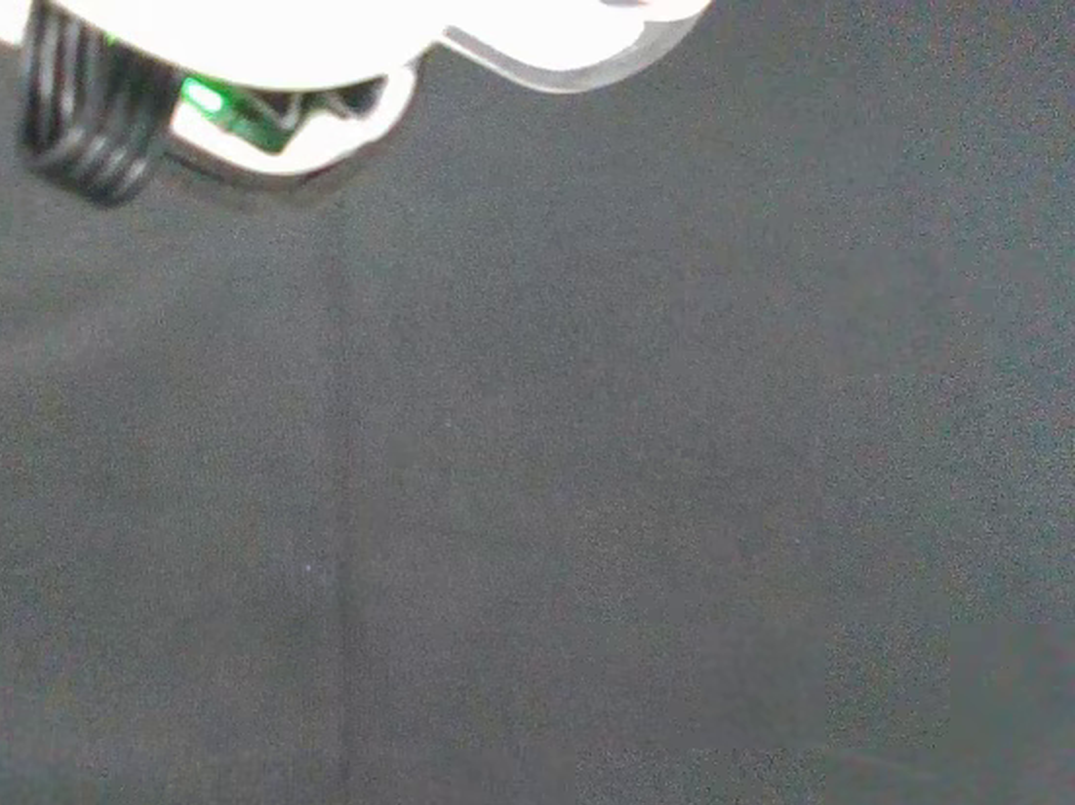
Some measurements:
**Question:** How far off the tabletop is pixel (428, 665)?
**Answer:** ~0.0 cm.

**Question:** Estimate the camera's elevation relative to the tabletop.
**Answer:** ~26.1 cm.

